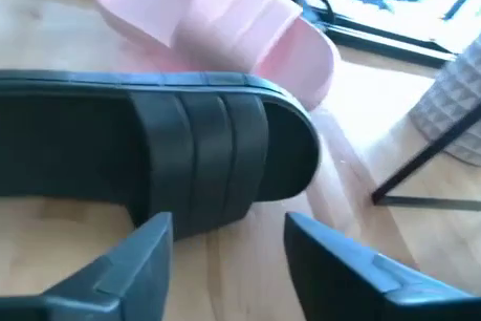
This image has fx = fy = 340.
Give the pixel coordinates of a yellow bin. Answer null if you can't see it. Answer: null
